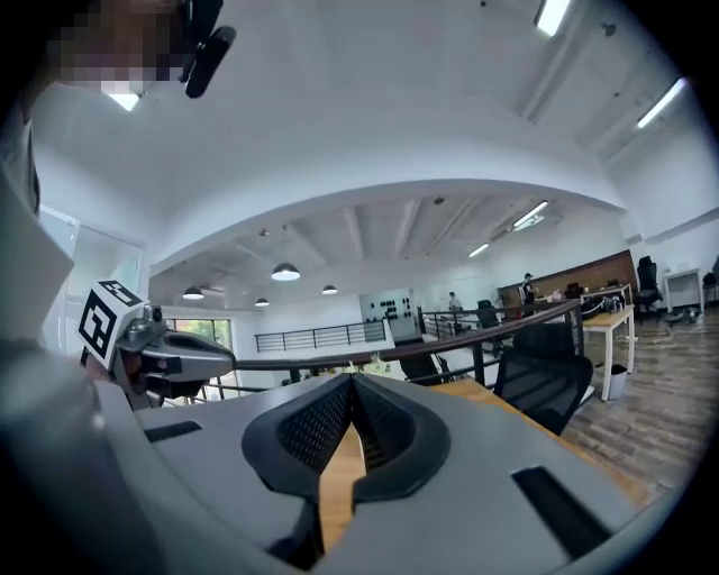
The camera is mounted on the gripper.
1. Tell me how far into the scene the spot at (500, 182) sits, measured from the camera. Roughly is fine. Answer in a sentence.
The distance from the camera to the spot at (500, 182) is 1.09 m.
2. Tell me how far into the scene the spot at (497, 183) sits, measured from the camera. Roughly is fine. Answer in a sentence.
The distance from the camera to the spot at (497, 183) is 1.11 m.
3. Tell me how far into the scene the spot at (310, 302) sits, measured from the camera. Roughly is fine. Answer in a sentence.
The distance from the camera to the spot at (310, 302) is 6.88 m.
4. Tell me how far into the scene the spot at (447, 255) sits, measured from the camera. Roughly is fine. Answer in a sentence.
The distance from the camera to the spot at (447, 255) is 6.48 m.
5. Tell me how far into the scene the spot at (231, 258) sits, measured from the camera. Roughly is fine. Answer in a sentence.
The distance from the camera to the spot at (231, 258) is 4.17 m.
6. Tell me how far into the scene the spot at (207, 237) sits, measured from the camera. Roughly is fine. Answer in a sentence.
The distance from the camera to the spot at (207, 237) is 1.31 m.
